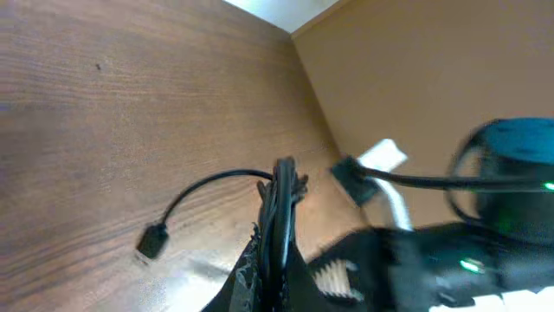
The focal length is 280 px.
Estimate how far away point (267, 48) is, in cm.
75.4
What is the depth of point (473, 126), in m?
0.766
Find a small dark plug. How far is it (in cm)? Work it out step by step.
Pixel: (154, 238)
Endpoints: (145, 256), (162, 224)
Apparent size = √((162 - 145)² + (256 - 224)²) = 36 px
Physical size ≈ 3.8 cm
Distance from the camera = focal length · physical size / apparent size = 280 · 3.8 / 36 = 29.6 cm
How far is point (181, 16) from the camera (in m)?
0.488
